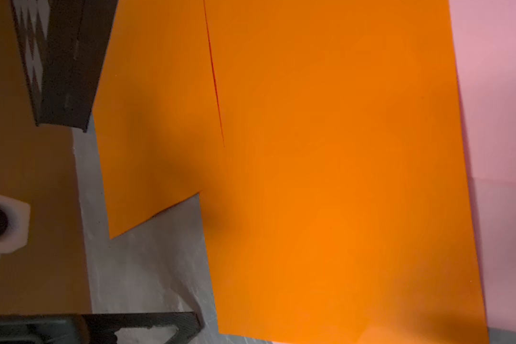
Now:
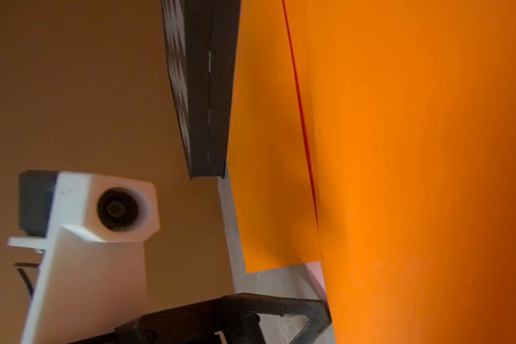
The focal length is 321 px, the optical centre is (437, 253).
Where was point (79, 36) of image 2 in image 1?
out of view
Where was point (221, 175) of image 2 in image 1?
[82, 127]
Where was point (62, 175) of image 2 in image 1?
out of view
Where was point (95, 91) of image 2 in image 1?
out of view
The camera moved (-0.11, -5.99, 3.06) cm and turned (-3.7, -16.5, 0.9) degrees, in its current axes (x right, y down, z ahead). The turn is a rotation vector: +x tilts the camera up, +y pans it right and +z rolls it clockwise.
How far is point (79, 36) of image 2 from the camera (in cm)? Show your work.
Same point in image 1: out of view, so can't triangulate
Depth by eye ~ 43.5 cm
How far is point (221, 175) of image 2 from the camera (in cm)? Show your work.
Same point in image 1: (82, 127)
Lens distortion: small, but non-square pixels can throw off triangulation
Depth by eye ~ 44.0 cm
